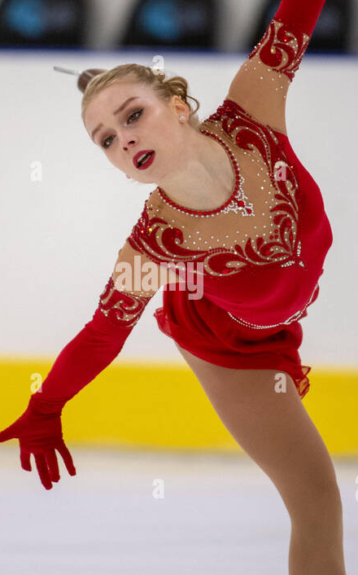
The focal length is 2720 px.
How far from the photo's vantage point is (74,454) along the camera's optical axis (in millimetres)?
11467

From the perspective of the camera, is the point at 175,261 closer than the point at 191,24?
Yes

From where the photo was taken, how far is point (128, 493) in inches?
390

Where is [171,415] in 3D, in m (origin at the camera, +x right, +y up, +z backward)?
(-0.03, -0.53, -11.28)

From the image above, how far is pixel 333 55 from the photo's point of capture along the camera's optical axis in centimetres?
1132

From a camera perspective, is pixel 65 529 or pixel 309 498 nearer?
pixel 309 498

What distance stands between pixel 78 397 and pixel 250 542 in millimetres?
2790

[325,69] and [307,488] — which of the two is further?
[325,69]

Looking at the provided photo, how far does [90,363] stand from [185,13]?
7.56m

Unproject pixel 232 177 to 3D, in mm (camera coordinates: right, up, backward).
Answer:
(91, 186, -4624)

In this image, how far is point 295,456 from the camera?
4.58 meters

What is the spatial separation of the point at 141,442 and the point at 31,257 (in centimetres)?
90

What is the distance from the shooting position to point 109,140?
4553mm

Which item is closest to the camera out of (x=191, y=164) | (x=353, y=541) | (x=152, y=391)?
(x=191, y=164)

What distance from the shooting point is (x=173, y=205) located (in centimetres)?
465

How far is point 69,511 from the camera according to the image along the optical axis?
951 cm

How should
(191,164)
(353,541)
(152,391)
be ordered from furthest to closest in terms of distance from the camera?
(152,391) > (353,541) > (191,164)

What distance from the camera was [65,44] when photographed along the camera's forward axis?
1254 cm

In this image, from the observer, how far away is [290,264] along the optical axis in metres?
4.69

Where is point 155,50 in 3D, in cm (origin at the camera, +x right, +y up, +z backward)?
(-10, 102, -1170)

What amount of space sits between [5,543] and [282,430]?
12.6 feet

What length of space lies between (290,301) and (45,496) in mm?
5583

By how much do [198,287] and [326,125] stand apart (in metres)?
6.42
